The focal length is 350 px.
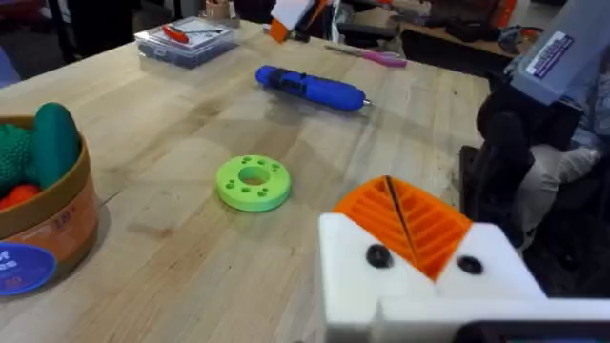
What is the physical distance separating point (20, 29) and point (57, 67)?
2.845 feet

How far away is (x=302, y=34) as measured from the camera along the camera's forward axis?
0.93 meters

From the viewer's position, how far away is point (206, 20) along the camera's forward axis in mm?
802

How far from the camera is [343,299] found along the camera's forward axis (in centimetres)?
9.6

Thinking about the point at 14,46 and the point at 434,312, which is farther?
the point at 14,46

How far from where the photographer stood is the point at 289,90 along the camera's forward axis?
2.064ft

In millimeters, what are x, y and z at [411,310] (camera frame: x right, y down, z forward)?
(27, 33, 85)

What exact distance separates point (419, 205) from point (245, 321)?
210mm

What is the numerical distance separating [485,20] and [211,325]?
195.4 centimetres

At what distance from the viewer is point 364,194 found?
0.14 m

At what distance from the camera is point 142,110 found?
21.08 inches

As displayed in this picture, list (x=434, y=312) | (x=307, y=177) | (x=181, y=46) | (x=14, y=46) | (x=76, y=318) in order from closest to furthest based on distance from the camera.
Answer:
1. (x=434, y=312)
2. (x=76, y=318)
3. (x=307, y=177)
4. (x=181, y=46)
5. (x=14, y=46)

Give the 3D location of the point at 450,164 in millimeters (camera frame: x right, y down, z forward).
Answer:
(224, -16, 526)

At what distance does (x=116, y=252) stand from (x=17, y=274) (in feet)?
0.25

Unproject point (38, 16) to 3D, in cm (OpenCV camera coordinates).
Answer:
(-215.2, -129.2, 283.0)

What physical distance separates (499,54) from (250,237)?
5.694 ft

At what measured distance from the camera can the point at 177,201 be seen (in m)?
0.39

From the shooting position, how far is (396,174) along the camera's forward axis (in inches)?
19.21

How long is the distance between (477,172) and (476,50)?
4.982 ft

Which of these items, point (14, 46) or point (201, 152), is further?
point (14, 46)

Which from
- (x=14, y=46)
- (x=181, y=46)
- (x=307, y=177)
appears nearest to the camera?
(x=307, y=177)

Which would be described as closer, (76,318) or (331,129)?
(76,318)

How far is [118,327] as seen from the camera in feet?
0.90
